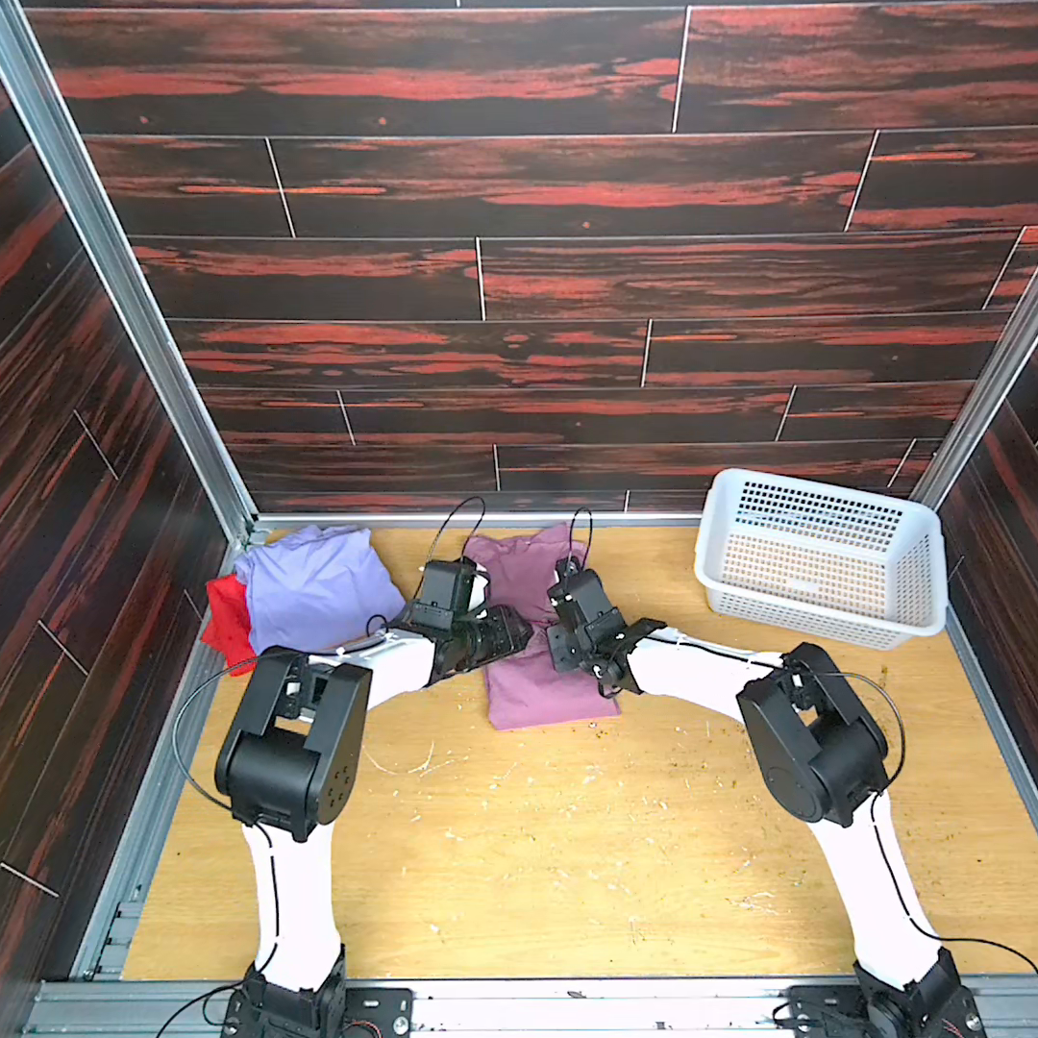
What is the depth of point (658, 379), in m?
1.033
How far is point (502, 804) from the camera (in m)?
0.916
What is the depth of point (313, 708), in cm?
59.4
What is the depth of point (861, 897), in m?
0.622
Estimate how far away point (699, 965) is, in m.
0.797
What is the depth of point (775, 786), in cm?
60.8
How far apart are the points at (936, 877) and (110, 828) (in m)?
1.037
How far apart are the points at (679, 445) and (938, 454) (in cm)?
42.2
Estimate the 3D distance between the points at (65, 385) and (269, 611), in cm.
37.4
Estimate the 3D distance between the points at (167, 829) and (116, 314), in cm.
67.2
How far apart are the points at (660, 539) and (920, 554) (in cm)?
40.0
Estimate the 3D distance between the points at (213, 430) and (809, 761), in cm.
99.6
